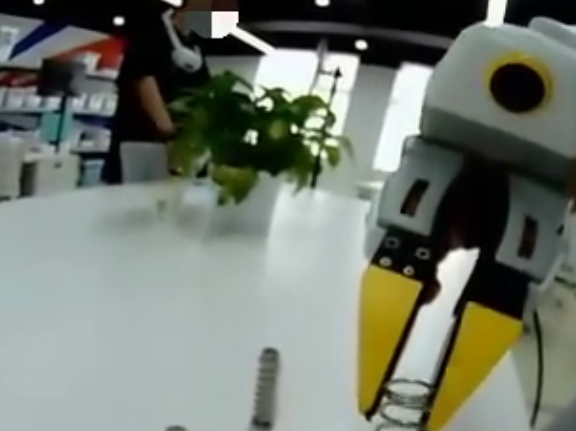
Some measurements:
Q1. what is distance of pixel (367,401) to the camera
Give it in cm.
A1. 10.7 centimeters

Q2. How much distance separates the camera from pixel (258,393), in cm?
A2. 24.5 centimeters

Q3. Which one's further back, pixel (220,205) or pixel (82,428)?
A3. Pixel (220,205)

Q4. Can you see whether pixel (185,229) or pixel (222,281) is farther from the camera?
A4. Pixel (185,229)

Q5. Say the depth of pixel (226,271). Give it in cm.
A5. 57.6 centimeters

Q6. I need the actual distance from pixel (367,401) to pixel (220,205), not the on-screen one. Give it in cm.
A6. 70.2 centimeters

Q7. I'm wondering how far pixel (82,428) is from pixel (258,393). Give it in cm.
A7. 12.7 centimeters

